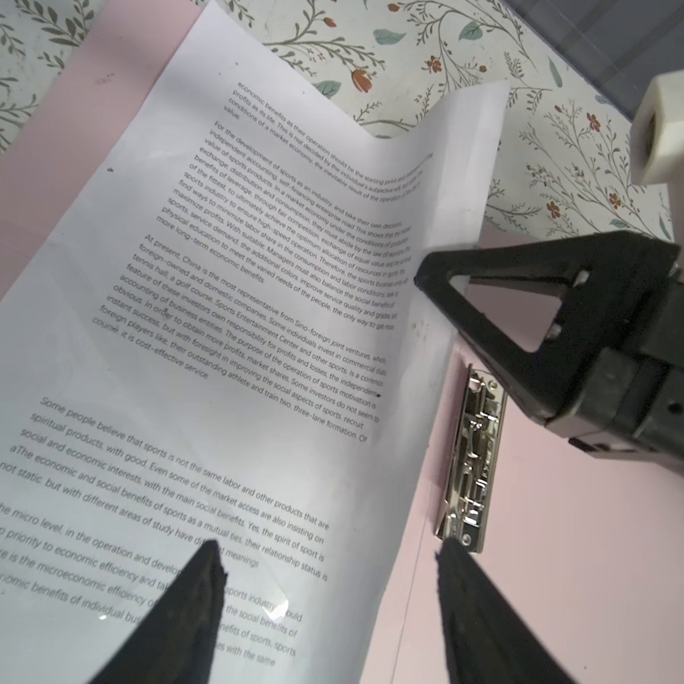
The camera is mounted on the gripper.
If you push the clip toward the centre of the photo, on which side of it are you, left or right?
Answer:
right
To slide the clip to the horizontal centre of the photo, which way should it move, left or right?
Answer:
left
